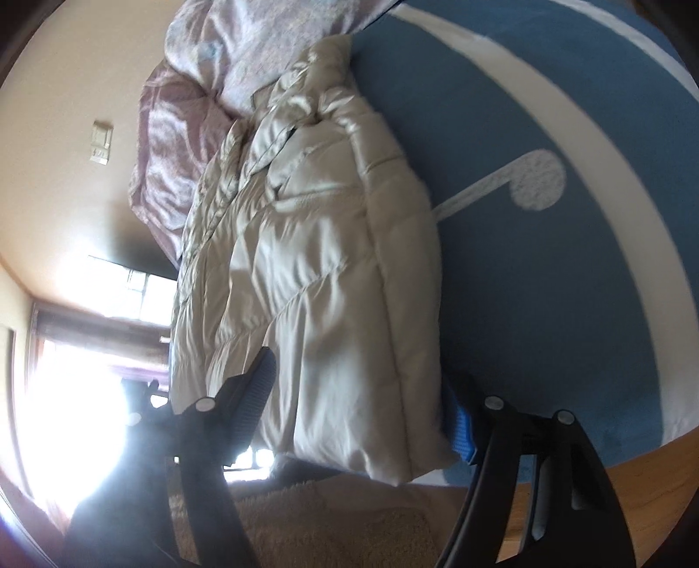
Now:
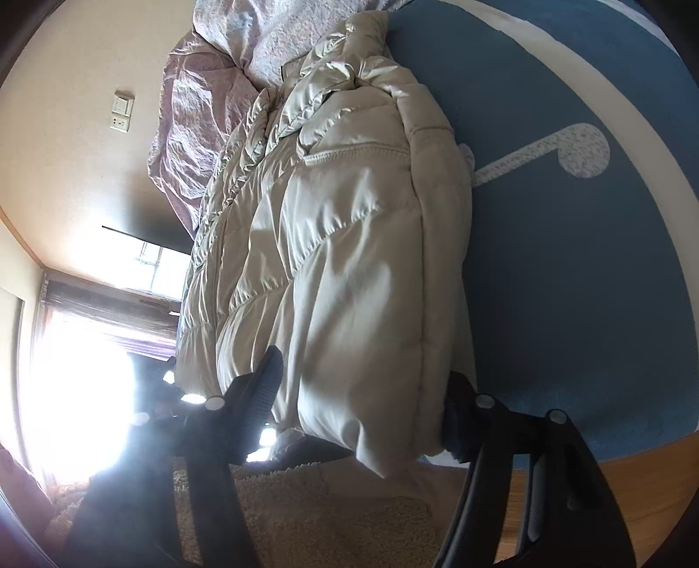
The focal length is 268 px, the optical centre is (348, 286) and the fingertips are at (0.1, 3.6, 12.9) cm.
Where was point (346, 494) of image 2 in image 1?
[342, 508]
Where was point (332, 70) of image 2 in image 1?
[293, 106]
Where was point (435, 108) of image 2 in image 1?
[389, 139]
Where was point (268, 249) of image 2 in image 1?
[247, 289]
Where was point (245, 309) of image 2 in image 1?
[231, 346]
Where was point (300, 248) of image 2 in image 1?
[281, 294]
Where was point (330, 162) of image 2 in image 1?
[297, 211]
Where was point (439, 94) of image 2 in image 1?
[399, 121]
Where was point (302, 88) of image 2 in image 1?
[267, 125]
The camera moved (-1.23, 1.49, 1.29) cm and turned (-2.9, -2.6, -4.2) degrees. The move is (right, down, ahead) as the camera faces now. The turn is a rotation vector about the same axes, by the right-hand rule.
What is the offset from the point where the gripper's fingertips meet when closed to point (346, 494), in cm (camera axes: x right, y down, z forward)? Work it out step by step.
Same point in image 1: (342, 508)
Lens distortion: too large to triangulate
Depth by eye: about 24.9 cm
Right of the camera: about -0.3 cm
Down from the camera: about 25.0 cm
From the fingertips = (right, down, depth) - fingertips = (-0.3, 25.0, 24.9) - (0.1, 3.6, 12.9) = (-0.4, 21.4, 12.0) cm
If I closed now, would that point be between the fingertips? no
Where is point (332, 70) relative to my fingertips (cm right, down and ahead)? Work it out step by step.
Same point in image 1: (293, 106)
Lens distortion: too large to triangulate
Depth by eye: about 18.5 cm
Right of the camera: about -1.4 cm
Down from the camera: about -19.6 cm
From the fingertips = (right, down, depth) - fingertips = (-1.4, -19.6, 18.5) - (0.1, 3.6, 12.9) = (-1.5, -23.2, 5.6) cm
If I closed now, would that point be between the fingertips? no
